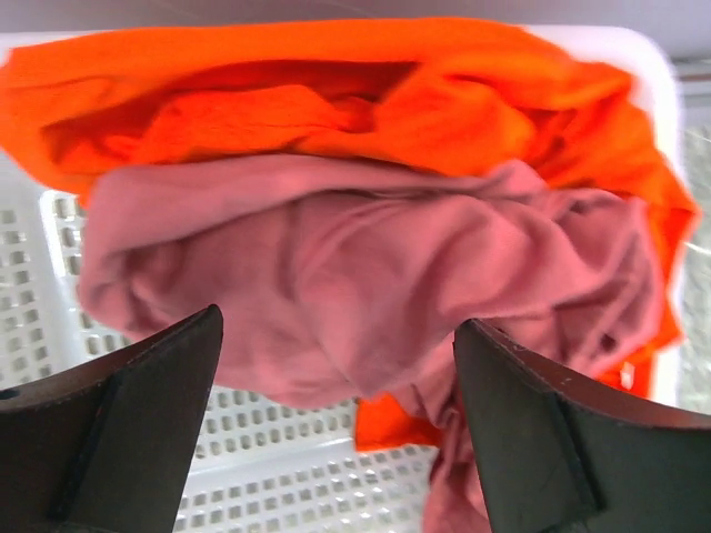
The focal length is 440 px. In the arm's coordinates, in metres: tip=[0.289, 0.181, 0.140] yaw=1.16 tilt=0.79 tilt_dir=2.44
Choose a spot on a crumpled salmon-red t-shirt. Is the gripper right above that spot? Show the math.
Crumpled salmon-red t-shirt: at (367, 279)
Spot straight below the gripper: (336, 321)
Offset right in the picture ≈ 0.010 m
Offset up in the picture ≈ 0.015 m
Picture right, in the arm's axes = (cos(yaw), sin(yaw)) = (cos(1.16), sin(1.16)) = (0.399, 0.917)
Picture up, in the arm's axes = (-sin(yaw), cos(yaw)) = (-0.917, 0.399)
Move = offset right × picture right + offset up × picture up = 0.010 × (0.399, 0.917) + 0.015 × (-0.917, 0.399) = (-0.010, 0.015) m
Goal = tip + move = (0.289, 0.181) + (-0.010, 0.015) = (0.279, 0.196) m
Distance to move = √((-0.010)² + 0.015²) = 0.018 m
Lined up (within 0.02 m)? 0.018 < 0.02, so yes
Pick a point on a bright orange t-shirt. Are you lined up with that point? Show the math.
Bright orange t-shirt: at (334, 100)
Spot straight below the gripper: (336, 321)
Offset right in the picture ≈ 0.004 m
Offset up in the picture ≈ 0.077 m
Picture right, in the arm's axes = (cos(yaw), sin(yaw)) = (cos(1.16), sin(1.16)) = (0.399, 0.917)
Picture up, in the arm's axes = (-sin(yaw), cos(yaw)) = (-0.917, 0.399)
Move = offset right × picture right + offset up × picture up = 0.004 × (0.399, 0.917) + 0.077 × (-0.917, 0.399) = (-0.069, 0.034) m
Goal = tip + move = (0.289, 0.181) + (-0.069, 0.034) = (0.220, 0.215) m
Distance to move = √((-0.069)² + 0.034²) = 0.077 m
Lined up (within 0.02 m)? 0.077 ≥ 0.02, so no
